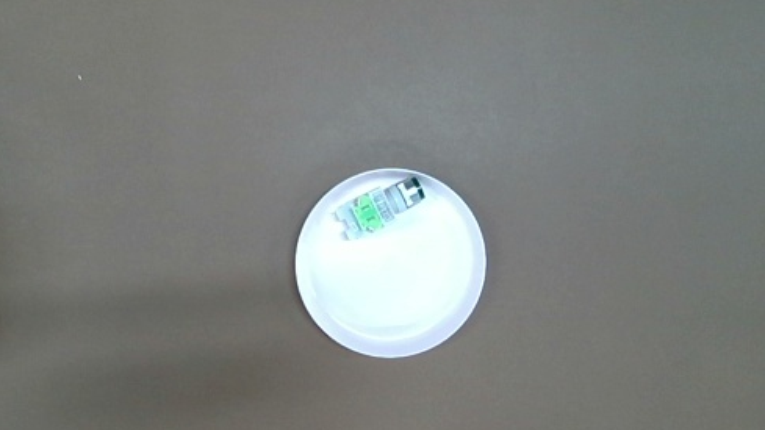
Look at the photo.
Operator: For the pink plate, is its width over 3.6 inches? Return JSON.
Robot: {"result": true}
